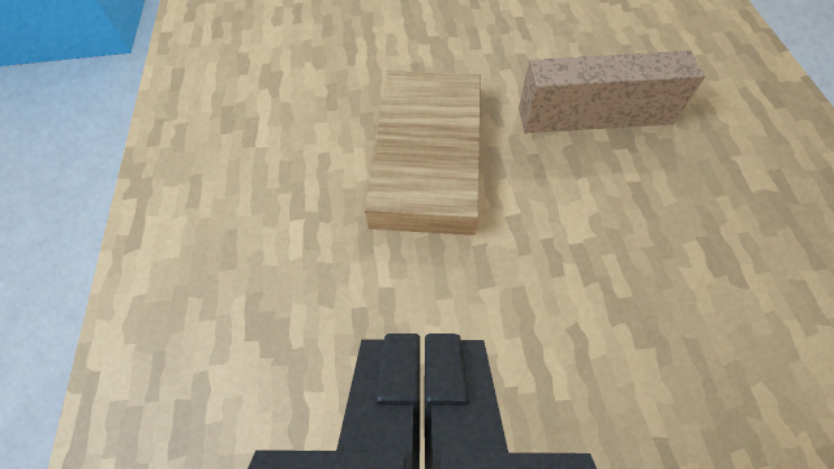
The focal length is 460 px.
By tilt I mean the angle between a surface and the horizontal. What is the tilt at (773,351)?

0 degrees.

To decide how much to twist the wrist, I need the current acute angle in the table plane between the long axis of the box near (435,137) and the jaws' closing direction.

86 degrees.

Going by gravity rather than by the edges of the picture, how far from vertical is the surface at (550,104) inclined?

0 degrees.

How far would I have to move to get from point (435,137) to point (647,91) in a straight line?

19.4 cm.

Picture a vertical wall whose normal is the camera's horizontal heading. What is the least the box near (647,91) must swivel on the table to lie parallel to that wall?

3 degrees.

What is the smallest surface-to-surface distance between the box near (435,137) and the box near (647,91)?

4.1 cm.

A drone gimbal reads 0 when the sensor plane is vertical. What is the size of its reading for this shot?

60 degrees.

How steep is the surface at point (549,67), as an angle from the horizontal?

0 degrees.

